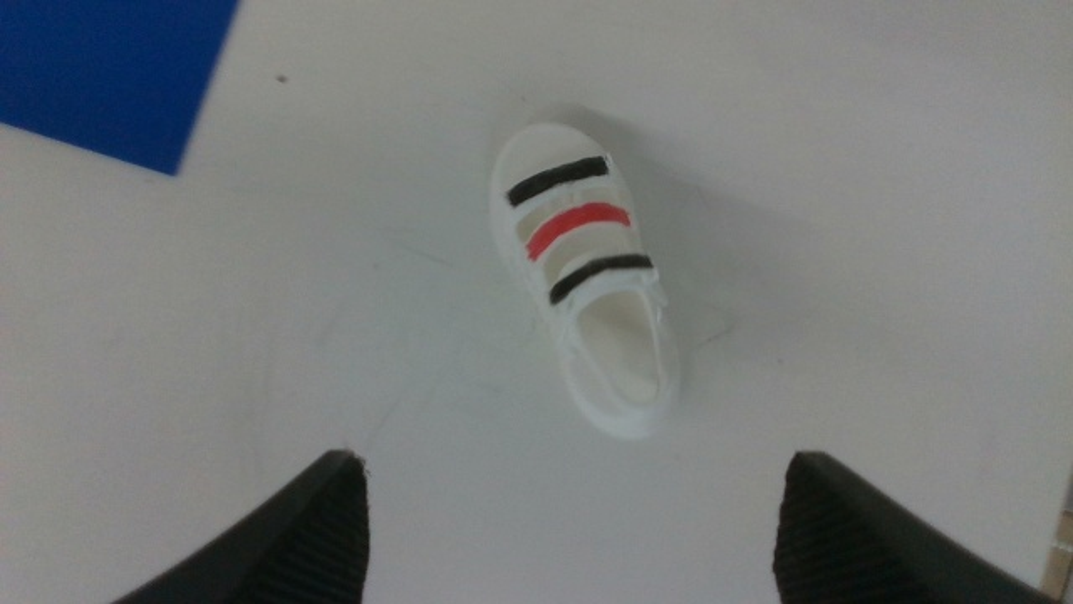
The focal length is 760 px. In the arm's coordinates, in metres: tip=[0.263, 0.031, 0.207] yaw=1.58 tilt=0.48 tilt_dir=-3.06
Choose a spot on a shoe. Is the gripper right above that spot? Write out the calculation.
Shoe: at (585, 287)
Where the gripper would land: (568, 433)
Gap right in the picture ≈ 0.006 m
Gap up in the picture ≈ 0.055 m
Picture right, in the arm's axes = (cos(yaw), sin(yaw)) = (cos(1.58), sin(1.58)) = (-0.009, 1.000)
Picture up, in the arm's axes = (-sin(yaw), cos(yaw)) = (-1.000, -0.009)
Move = gap right × picture right + gap up × picture up = 0.006 × (-0.009, 1.000) + 0.055 × (-1.000, -0.009) = (-0.055, 0.006) m
Target = tip + move = (0.263, 0.031) + (-0.055, 0.006) = (0.208, 0.037) m
Length of the move = √((-0.055)² + 0.006²) = 0.055 m
Lined up (within 0.02 m)? 0.055 ≥ 0.02, so no
